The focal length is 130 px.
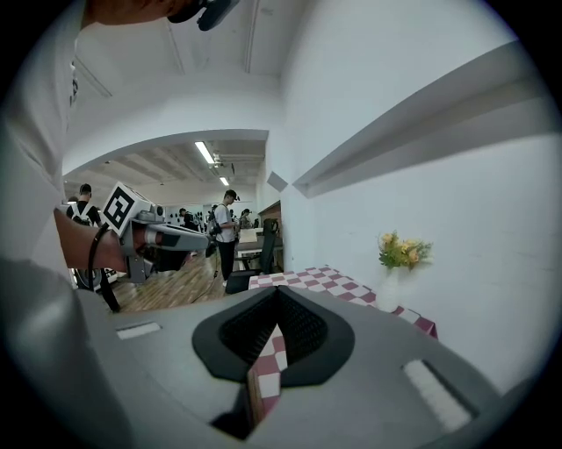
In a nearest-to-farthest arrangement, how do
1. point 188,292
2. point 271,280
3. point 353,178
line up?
point 353,178 → point 271,280 → point 188,292

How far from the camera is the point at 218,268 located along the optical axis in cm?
303.7

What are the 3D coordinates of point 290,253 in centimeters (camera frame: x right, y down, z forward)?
(9.9, 31.8, 135.3)

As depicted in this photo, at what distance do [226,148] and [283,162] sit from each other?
304.6 centimetres

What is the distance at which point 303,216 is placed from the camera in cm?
129.9

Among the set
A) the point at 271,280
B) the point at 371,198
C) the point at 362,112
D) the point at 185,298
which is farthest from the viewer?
the point at 185,298

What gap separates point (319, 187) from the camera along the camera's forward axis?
3.544 feet

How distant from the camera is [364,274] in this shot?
2.089ft

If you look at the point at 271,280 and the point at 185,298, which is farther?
the point at 185,298

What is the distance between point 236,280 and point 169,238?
4.527ft

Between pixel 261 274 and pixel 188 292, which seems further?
pixel 188 292

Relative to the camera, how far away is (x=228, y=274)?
214.2cm

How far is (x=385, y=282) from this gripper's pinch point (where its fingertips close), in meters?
0.559

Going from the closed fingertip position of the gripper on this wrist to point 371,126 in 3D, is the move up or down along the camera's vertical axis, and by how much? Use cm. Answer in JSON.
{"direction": "up", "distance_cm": 41.5}

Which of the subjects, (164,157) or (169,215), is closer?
(164,157)

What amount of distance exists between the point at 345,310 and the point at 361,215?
0.728 metres

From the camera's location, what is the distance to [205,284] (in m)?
2.203

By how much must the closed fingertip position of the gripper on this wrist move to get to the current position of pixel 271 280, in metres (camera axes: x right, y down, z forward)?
(-0.052, 0.330, 0.728)

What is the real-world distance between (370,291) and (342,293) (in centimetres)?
14.7

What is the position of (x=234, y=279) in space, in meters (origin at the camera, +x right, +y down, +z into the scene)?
(-0.523, 0.639, 1.374)

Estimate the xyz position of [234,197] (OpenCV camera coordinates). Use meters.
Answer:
(-0.833, -0.442, 2.272)

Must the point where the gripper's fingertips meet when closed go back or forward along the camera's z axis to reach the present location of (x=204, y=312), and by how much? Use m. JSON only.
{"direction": "back", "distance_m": 0.049}

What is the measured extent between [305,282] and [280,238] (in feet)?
4.204

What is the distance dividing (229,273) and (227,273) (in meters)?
0.032

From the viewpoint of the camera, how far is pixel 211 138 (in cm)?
135.8

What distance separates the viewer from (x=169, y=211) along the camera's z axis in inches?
193.72

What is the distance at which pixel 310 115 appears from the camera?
0.757m
